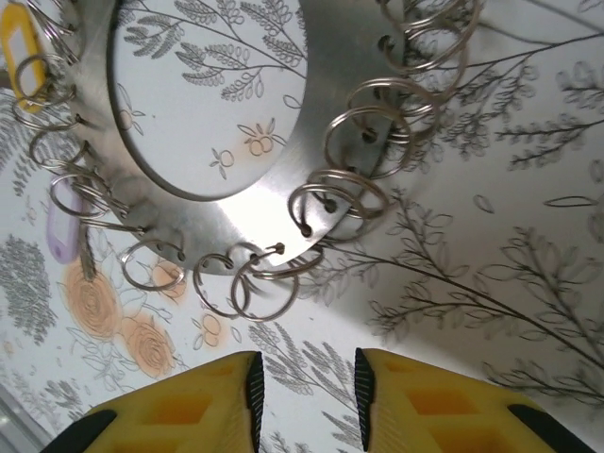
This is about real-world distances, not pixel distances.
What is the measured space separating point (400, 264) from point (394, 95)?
4.6cm

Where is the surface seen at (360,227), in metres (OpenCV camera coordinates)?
(0.016, 0.001, 0.108)

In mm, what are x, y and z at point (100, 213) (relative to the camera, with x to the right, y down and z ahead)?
(-89, -5, 160)

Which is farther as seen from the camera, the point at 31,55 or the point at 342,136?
the point at 31,55

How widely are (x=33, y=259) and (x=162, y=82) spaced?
0.13m

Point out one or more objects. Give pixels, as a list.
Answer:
- keyring [297,184]

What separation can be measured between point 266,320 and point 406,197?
6.5 centimetres

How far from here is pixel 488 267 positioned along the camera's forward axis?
0.310ft

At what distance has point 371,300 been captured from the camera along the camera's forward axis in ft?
0.36

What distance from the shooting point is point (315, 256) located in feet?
0.38

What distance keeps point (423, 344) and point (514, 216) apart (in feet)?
0.14

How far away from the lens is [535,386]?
9.4cm

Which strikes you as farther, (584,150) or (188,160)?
(188,160)

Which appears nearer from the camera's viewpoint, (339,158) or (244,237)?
(339,158)

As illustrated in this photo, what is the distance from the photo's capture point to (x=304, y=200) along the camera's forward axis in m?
0.11

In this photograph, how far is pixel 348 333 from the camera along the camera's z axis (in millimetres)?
116

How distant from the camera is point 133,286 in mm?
160

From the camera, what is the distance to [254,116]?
0.12m
